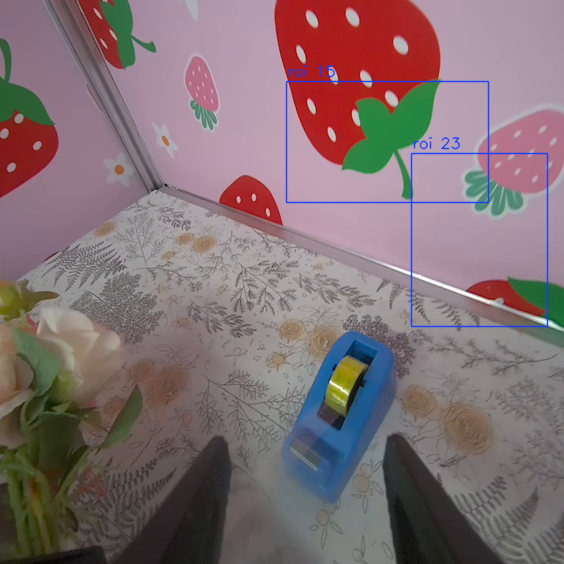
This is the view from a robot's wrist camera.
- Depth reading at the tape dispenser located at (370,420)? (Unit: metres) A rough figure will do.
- 0.25 meters.
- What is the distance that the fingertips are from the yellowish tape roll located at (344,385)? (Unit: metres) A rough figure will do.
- 0.15 meters.
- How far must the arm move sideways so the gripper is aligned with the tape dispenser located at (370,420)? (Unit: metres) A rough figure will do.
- Right: 0.05 meters.
